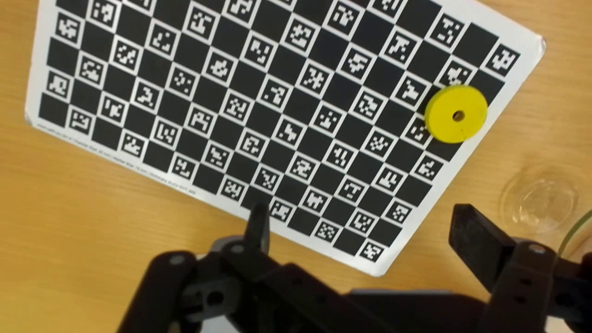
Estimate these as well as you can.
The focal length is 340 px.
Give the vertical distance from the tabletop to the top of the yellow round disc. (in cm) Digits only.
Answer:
2.5
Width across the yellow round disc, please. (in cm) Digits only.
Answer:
3.8
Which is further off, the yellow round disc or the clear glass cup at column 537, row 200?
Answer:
clear glass cup
